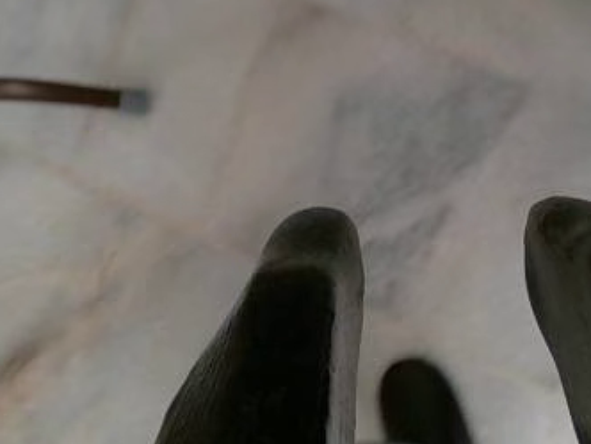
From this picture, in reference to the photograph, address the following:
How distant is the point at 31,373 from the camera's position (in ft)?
2.35

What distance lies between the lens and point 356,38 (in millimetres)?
679

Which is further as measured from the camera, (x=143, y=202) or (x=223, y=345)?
(x=143, y=202)

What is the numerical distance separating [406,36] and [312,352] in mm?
640

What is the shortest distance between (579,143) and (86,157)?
1.549 ft

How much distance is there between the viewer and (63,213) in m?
0.73

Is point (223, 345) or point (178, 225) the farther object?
point (178, 225)

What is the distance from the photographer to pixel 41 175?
742mm

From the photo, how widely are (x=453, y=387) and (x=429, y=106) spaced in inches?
9.90

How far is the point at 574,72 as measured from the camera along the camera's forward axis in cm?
62.5

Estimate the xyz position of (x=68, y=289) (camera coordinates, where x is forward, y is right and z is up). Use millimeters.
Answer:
(716, -212, -62)

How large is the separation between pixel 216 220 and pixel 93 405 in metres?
0.20

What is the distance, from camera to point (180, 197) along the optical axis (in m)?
0.70

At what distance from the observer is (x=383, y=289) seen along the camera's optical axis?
2.122ft

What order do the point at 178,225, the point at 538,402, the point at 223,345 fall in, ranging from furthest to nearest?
the point at 178,225 > the point at 538,402 > the point at 223,345

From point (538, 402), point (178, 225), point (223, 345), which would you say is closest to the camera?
point (223, 345)

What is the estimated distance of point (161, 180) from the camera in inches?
27.81

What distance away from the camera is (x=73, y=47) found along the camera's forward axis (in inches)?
30.38

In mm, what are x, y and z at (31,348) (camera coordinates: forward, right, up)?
(718, -245, -116)

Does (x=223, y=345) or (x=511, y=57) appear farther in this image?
(x=511, y=57)

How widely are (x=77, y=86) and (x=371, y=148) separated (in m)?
0.28

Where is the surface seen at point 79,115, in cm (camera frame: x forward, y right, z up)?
(74.5, -21.6, 10.9)

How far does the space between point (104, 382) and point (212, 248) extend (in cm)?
15.6
